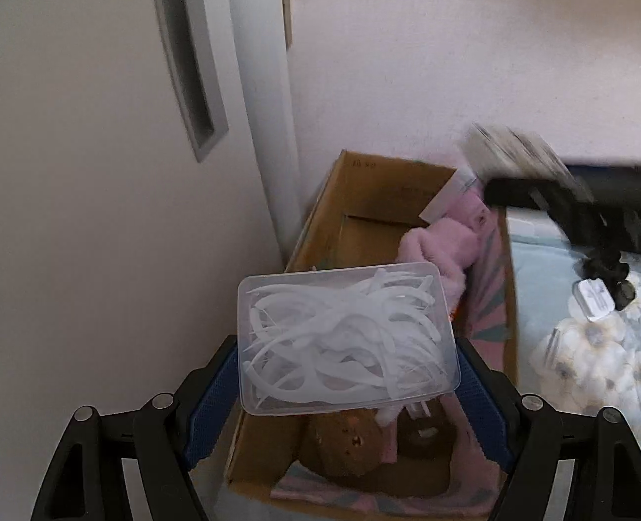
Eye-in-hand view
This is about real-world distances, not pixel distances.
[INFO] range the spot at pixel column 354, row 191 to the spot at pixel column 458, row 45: 22.4 centimetres
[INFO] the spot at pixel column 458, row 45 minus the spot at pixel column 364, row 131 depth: -9.7 centimetres
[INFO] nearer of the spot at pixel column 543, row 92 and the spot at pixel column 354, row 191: the spot at pixel column 543, row 92
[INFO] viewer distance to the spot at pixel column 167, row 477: 4.9 centimetres
